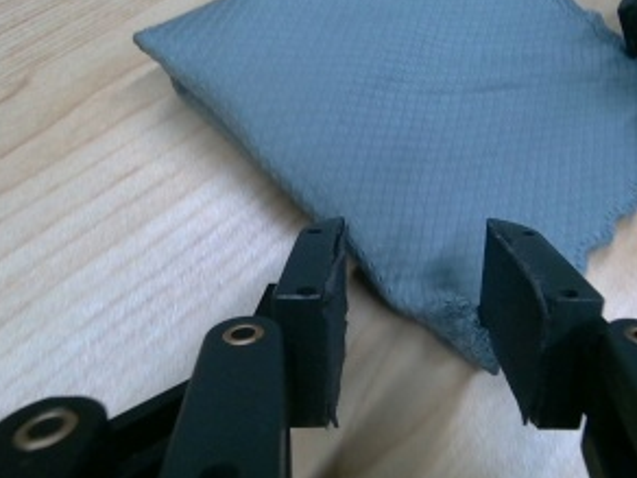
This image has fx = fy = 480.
- At what distance from the camera does the spot at pixel (511, 112) appear in inches? Tell me briefly.
- About 4.8 in.
- How far from the camera would you say the spot at pixel (332, 267) is in inches? Tell me briefly.
- Roughly 3.1 in from the viewpoint.
- Would you say the spot at pixel (380, 188) sits under 8 in away from the camera? (Y/N)
- Y
- Which of the spot at pixel (474, 36) or the spot at pixel (489, 383) is the shorter distance from the camera? Tell me briefly.
- The spot at pixel (489, 383), by the look of it.
- What's the camera depth reading for the spot at pixel (520, 269) in inches? Answer in a sentence.
- It's roughly 2.9 in from the lens.
- Could you estimate how far the spot at pixel (594, 324) is from the camera in inches? Answer in a sentence.
- It's about 2.6 in away.
